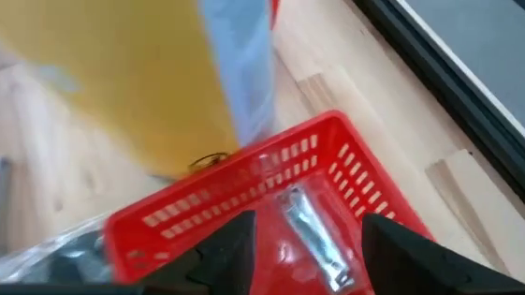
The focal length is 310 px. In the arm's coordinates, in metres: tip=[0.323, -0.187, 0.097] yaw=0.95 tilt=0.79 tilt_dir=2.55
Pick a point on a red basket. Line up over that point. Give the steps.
Red basket: at (320, 151)
Going straight down, the gripper lands at: (300, 262)
Offset right in the image ≈ 0.014 m
Offset up in the image ≈ 0.070 m
Image right, in the arm's axes = (cos(yaw), sin(yaw)) = (cos(0.95), sin(0.95)) = (0.582, 0.813)
Image up, in the arm's axes = (-sin(yaw), cos(yaw)) = (-0.813, 0.582)
Move = offset right × image right + offset up × image up = 0.014 × (0.582, 0.813) + 0.070 × (-0.813, 0.582) = (-0.049, 0.052) m
New position = tip + move = (0.323, -0.187) + (-0.049, 0.052) = (0.274, -0.135) m
Distance to move = √((-0.049)² + 0.052²) = 0.071 m
Lined up to begin with (within 0.02 m)? 0.071 ≥ 0.02, so no
